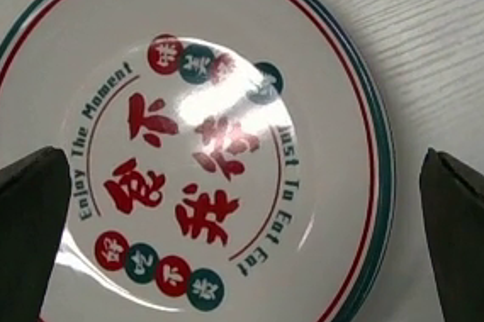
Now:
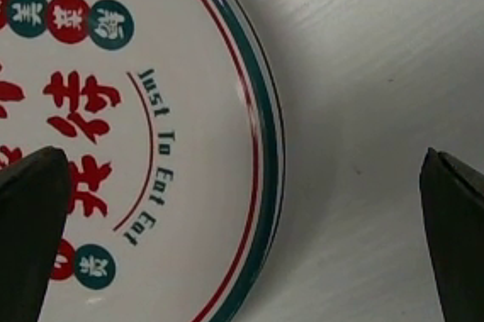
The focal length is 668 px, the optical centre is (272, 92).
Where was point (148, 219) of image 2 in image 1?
[261, 254]
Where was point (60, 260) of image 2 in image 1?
[176, 278]
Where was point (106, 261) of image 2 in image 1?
[216, 286]
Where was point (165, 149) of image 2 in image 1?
[288, 195]
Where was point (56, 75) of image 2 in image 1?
[209, 118]
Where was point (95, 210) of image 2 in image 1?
[217, 239]
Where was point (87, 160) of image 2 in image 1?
[220, 194]
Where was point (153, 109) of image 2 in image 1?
[285, 159]
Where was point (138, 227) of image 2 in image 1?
[251, 260]
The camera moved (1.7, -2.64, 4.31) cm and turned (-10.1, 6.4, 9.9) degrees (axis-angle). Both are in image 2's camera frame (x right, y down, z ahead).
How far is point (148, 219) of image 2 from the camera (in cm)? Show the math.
Match in image 1: (261, 254)
Lens distortion: small
Without the rotation = (261, 254) rotated by (10.1, -6.4, -9.9) degrees = (205, 140)
Parallax in y = 140 - 219 = -79 px
Pixels from centre = 140 - 92 = 48 px
Depth = (focal length * move down - pixels from centre * move ahead) / parallax = (668 * (-2.64) - 48 * 4.31) / (-79) = (-1763.52 - 206.88) / (-79) = -1970.4 / (-79) = 24.9 cm
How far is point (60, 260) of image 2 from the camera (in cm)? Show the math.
Match in image 1: (176, 278)
Lens distortion: small
Without the rotation = (176, 278) rotated by (10.1, -6.4, -9.9) degrees = (126, 178)
Parallax in y = 178 - 260 = -82 px
Pixels from centre = 178 - 92 = 86 px
Depth = (focal length * move down - pixels from centre * move ahead) / parallax = (668 * (-2.64) - 86 * 4.31) / (-82) = (-1763.52 - 370.66) / (-82) = -2134.18 / (-82) = 26.0 cm
